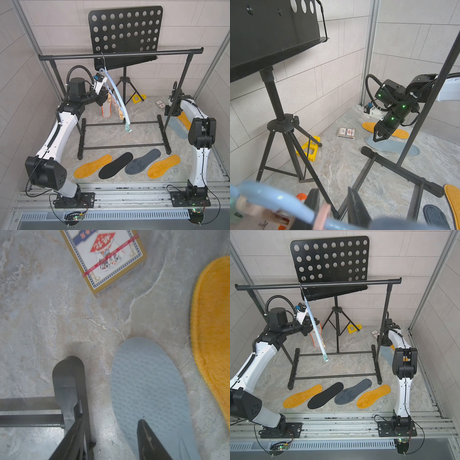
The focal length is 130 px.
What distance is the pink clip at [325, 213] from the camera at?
It's 0.070 m away.
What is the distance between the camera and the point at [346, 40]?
Approximately 0.606 m.
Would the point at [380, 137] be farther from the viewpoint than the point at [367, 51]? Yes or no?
no
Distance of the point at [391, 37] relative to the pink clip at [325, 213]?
roughly 0.815 m
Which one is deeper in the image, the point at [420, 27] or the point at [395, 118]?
I'd go with the point at [420, 27].
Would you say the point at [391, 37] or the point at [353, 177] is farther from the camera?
The point at [391, 37] is further.
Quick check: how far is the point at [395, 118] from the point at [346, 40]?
It's about 0.395 m.
